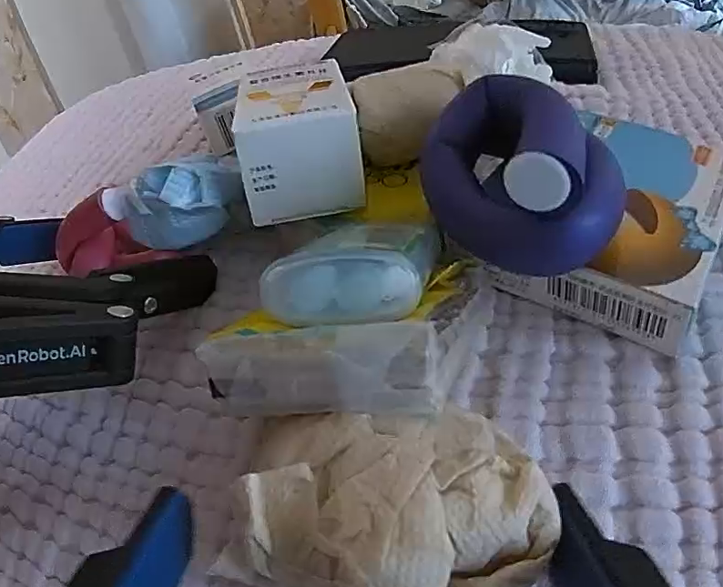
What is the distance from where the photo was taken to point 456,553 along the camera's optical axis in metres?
0.08

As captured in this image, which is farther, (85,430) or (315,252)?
(85,430)

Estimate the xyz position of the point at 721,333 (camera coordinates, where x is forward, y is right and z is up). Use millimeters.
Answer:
(142, 107, -9)

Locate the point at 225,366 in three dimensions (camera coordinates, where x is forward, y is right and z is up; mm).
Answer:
(115, -29, -15)

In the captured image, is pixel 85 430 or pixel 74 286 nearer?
pixel 74 286

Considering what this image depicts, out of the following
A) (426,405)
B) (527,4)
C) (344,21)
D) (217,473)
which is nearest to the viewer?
(426,405)

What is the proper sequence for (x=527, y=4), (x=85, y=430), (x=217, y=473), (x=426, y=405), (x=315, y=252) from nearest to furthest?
(x=426, y=405)
(x=315, y=252)
(x=217, y=473)
(x=85, y=430)
(x=527, y=4)

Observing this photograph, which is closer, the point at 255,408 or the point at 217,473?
the point at 255,408

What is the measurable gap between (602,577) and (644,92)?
10.05 inches

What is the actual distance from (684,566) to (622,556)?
1.57 inches

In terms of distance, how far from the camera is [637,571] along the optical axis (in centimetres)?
7.4

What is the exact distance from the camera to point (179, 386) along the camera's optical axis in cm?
17.0

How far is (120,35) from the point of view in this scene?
112.4 cm

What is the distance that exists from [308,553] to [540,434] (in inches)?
2.84

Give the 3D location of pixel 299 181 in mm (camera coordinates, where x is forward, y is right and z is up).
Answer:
(170, -19, 35)

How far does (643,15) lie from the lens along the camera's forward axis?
124.2 cm

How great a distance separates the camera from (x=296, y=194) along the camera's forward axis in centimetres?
17.2

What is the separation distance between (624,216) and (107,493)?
17.3cm

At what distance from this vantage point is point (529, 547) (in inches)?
3.52

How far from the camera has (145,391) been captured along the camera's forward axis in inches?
6.77

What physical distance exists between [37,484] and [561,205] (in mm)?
174

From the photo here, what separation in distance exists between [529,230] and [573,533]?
7.4 cm

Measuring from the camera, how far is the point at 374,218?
0.564ft
